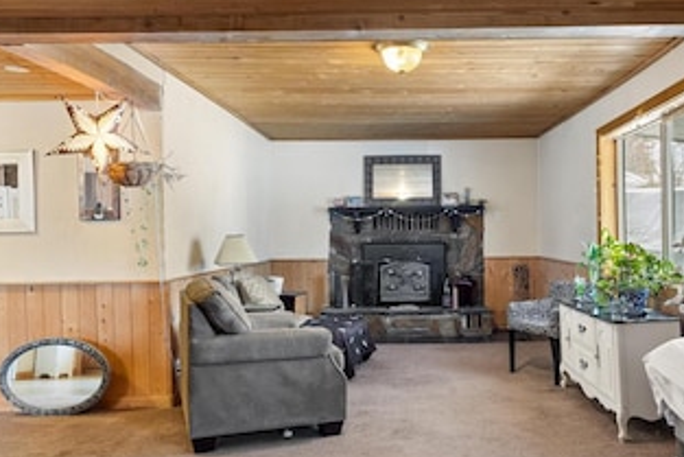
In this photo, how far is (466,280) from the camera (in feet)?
25.6

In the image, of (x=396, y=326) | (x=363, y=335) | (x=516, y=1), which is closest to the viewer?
(x=516, y=1)

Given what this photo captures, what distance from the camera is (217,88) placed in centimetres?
547

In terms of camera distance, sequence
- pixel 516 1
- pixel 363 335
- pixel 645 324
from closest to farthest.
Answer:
pixel 516 1 < pixel 645 324 < pixel 363 335

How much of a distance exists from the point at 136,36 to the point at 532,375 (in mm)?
3962

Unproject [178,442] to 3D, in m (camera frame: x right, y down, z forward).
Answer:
(-0.94, 1.26, 4.05)

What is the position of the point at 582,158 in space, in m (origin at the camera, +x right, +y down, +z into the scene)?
(2.25, -0.65, 6.15)

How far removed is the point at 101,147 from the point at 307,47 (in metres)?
1.48

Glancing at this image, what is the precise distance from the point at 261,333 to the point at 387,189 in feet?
14.3

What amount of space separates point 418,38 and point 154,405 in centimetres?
332

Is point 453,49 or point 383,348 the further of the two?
point 383,348

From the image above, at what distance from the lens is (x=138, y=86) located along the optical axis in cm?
452

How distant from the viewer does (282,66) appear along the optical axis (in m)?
4.75

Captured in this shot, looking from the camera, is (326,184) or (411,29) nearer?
(411,29)

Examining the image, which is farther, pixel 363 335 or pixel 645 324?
pixel 363 335

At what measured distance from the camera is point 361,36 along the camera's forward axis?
2.99m

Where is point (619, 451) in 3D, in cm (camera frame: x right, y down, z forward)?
(150, 121, 352)

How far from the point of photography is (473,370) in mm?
5688

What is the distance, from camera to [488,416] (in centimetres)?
427

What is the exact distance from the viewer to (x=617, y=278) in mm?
3998

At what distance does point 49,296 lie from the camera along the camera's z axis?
5.08 m

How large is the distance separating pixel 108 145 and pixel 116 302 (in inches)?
46.3

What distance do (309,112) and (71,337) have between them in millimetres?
2863
